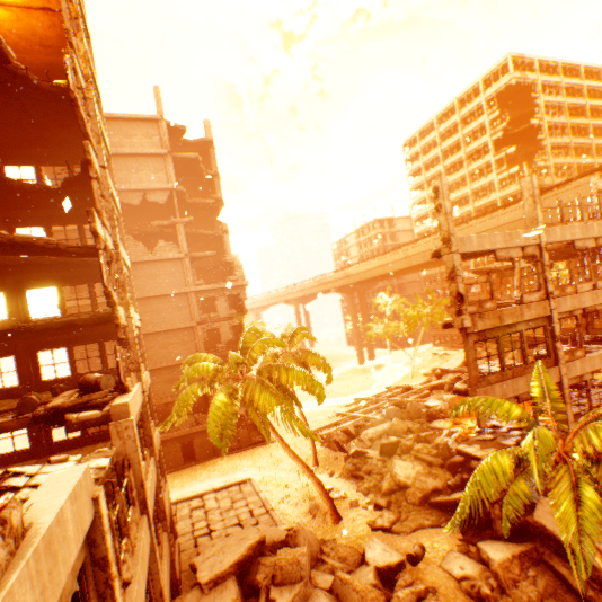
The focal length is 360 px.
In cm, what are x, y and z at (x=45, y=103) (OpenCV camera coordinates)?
(-966, -743, 1426)

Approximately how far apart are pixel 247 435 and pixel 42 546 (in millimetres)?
32250

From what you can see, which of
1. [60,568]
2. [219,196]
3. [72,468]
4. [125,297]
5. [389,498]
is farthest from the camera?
[219,196]

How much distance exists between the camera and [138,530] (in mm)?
8484

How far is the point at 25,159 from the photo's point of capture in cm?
1803

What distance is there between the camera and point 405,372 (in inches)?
2519

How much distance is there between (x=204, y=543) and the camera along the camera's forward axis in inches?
718

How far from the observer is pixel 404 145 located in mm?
74717

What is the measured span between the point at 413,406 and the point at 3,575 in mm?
31773

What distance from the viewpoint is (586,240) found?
17.3 meters

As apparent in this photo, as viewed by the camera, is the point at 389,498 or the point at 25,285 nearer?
the point at 25,285

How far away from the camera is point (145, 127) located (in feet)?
109

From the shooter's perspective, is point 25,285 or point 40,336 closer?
point 40,336

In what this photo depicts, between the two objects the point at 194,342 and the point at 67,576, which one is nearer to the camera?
the point at 67,576

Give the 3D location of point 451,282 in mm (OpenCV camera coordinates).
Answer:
(6044, -700, 14468)

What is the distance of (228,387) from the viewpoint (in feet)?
62.3

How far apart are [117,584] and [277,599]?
873 centimetres

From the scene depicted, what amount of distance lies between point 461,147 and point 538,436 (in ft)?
209

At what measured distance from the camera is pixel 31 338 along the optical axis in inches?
633

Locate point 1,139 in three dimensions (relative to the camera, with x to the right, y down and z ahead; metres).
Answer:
(-13.53, -7.24, 16.95)

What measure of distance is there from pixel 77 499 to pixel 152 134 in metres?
35.4

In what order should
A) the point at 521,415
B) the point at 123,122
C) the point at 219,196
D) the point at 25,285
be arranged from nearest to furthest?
the point at 521,415, the point at 25,285, the point at 123,122, the point at 219,196

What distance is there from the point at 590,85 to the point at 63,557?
263ft
